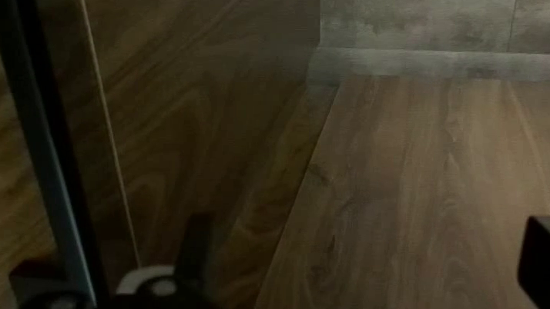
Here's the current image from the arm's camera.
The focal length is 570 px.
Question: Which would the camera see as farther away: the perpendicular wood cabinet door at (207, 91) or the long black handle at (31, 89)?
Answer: The perpendicular wood cabinet door.

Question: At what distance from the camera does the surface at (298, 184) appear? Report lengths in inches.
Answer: 22.2 inches.

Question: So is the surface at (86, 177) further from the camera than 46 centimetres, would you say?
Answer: No.

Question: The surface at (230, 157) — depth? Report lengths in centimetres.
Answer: 44.8 centimetres.

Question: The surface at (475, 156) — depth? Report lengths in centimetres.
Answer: 58.2 centimetres.

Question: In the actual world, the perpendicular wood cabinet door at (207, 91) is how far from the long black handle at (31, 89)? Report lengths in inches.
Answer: 9.0 inches.

